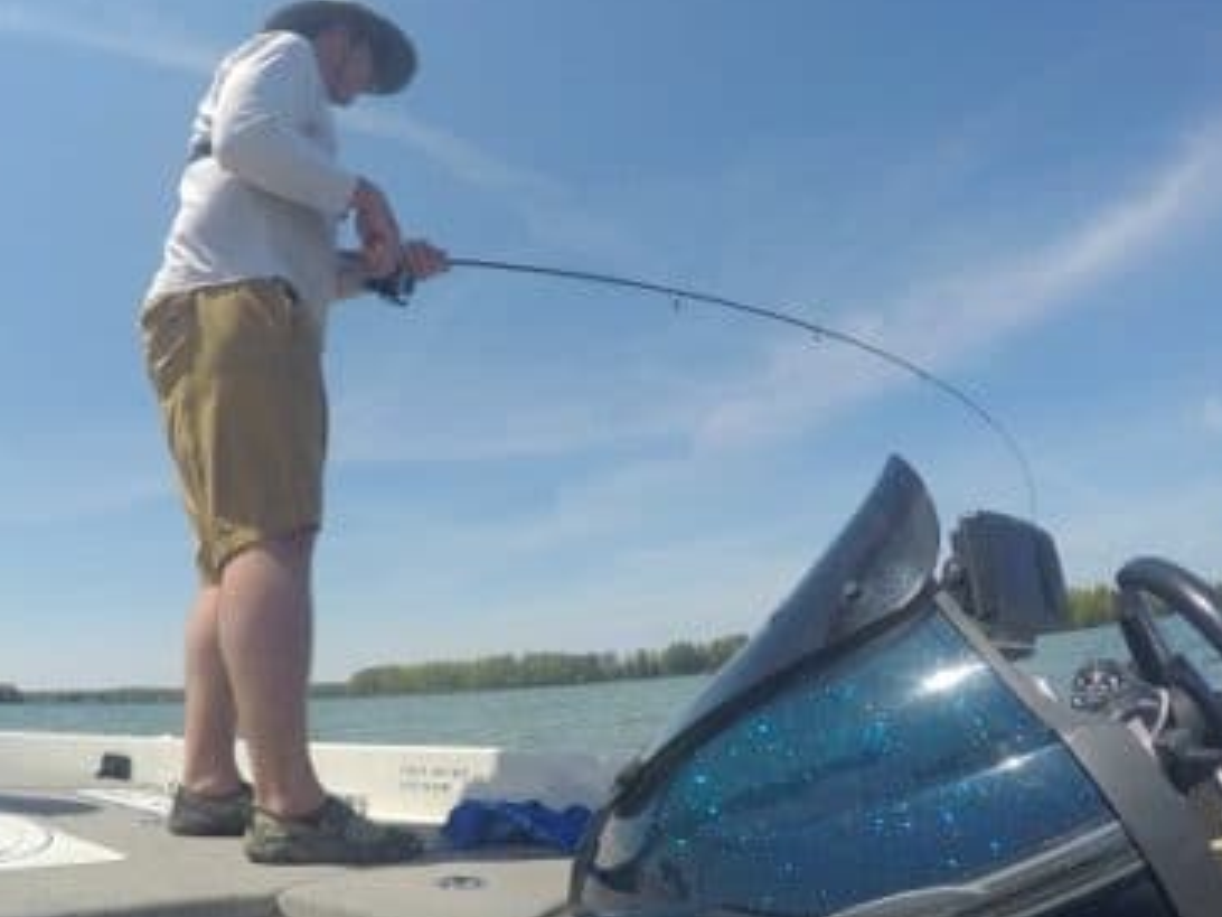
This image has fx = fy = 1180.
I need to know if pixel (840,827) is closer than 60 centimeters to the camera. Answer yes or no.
no

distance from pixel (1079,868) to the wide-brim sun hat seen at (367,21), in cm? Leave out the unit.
225.3

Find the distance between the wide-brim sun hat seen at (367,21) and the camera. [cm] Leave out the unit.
263.7

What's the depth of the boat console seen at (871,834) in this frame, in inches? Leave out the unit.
53.7

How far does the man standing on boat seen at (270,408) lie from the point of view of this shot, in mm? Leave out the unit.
2239

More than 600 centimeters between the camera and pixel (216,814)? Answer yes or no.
no

